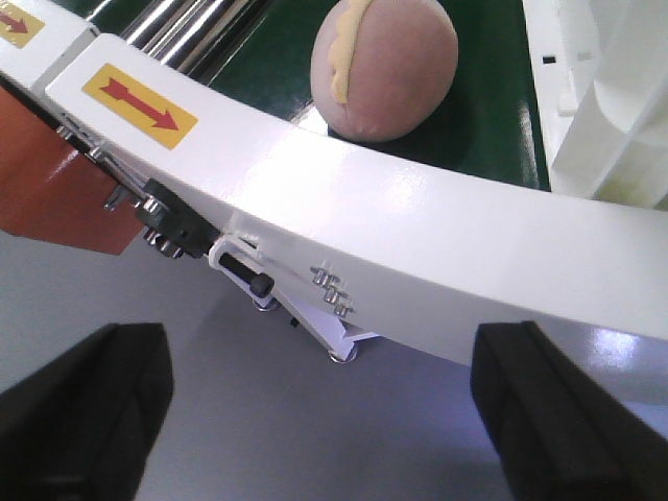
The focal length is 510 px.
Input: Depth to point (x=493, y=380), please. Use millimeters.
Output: 99 millimeters
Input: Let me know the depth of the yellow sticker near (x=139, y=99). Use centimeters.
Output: 32.0 centimeters
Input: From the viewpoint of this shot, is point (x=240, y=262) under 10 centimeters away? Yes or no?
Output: no
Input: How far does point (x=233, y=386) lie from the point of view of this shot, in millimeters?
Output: 1058 millimeters
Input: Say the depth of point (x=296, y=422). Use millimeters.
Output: 1009 millimeters
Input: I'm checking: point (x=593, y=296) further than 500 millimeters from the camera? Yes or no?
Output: no
